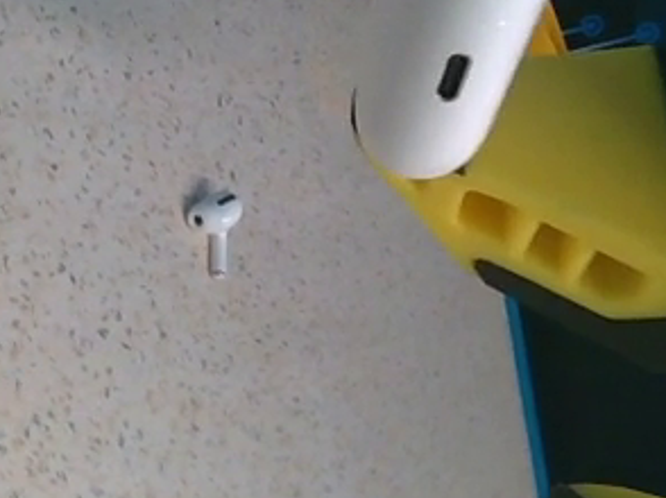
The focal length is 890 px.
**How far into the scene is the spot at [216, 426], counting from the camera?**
Depth: 0.324m.

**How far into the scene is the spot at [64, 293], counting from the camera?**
Depth: 0.261m.

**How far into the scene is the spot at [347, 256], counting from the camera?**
Depth: 0.456m.

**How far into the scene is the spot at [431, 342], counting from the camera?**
Depth: 0.549m.

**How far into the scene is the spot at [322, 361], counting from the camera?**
Depth: 0.412m.

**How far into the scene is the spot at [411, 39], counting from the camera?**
Depth: 0.123m.

